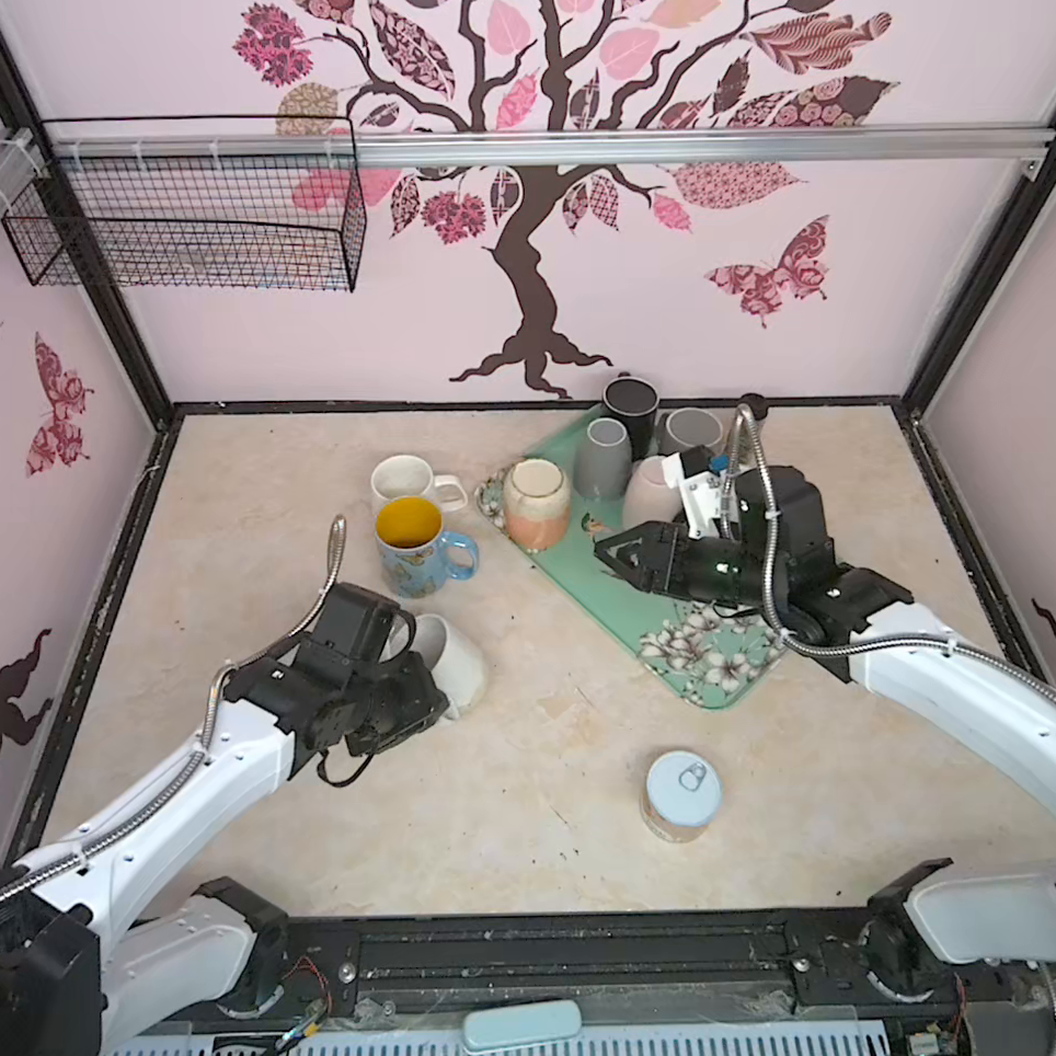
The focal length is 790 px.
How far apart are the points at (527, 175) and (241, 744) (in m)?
0.752
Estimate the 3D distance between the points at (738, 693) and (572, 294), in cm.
58.9
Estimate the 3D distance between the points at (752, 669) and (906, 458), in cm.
45.9
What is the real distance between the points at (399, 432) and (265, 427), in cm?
20.2
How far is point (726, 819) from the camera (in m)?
0.848
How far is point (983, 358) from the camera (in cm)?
117.1
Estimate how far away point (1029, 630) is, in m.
1.042
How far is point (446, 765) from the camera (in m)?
0.883
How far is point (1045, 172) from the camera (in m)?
0.958
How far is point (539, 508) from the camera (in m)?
1.007
